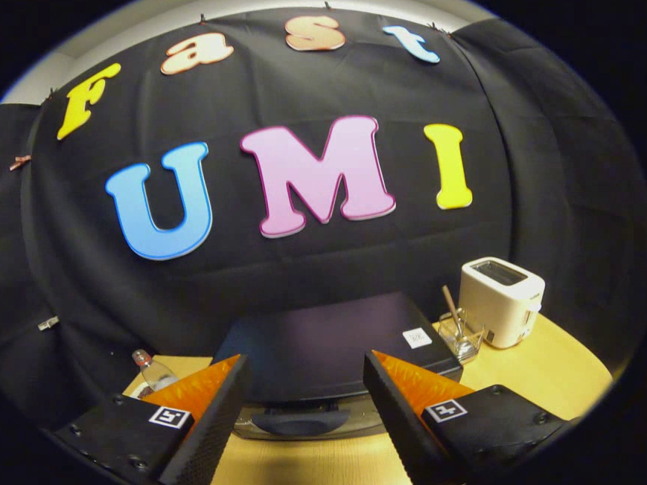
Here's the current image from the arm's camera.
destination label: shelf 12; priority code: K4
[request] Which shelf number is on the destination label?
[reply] The destination label says shelf 12.
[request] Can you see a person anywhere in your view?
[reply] No, nobody is visible.
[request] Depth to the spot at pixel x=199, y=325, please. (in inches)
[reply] About 23.5 inches from the camera.
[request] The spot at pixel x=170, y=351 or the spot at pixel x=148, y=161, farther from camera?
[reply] The spot at pixel x=170, y=351 is farther.
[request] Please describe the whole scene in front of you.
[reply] A light wooden table stands in front of a black cloth backdrop with large colourful letters reading "Fast UMI". On the table are a dark flat-topped appliance, a white toaster, a glass container with utensils in it and a clear bottle. My open gripper, with orange inner surfaces and square black-and-white markers, reaches in from the bottom.
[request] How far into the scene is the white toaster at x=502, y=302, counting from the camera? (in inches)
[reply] 14.8 inches, roughly.
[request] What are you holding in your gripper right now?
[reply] Nothing; the gripper is open and empty.
